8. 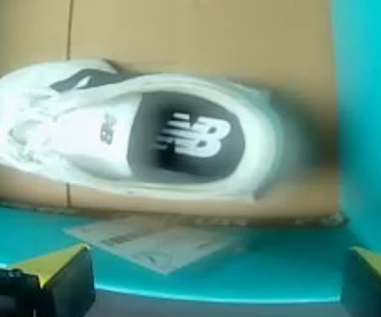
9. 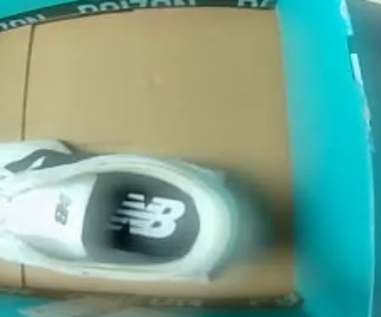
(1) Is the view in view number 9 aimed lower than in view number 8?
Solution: No.
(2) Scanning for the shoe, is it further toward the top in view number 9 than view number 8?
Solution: No.
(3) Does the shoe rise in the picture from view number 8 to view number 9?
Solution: No.
